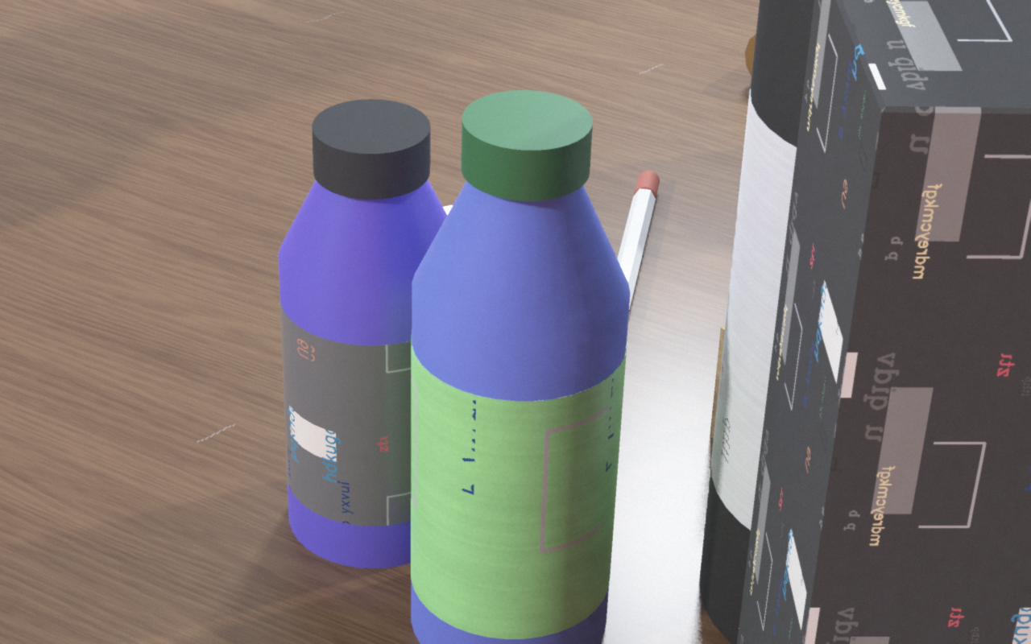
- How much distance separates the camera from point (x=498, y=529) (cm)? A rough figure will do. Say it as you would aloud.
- forty-nine centimetres
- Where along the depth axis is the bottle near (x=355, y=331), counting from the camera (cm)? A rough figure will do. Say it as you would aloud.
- fifty-one centimetres
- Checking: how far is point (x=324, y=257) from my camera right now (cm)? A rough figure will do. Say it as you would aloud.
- fifty-one centimetres
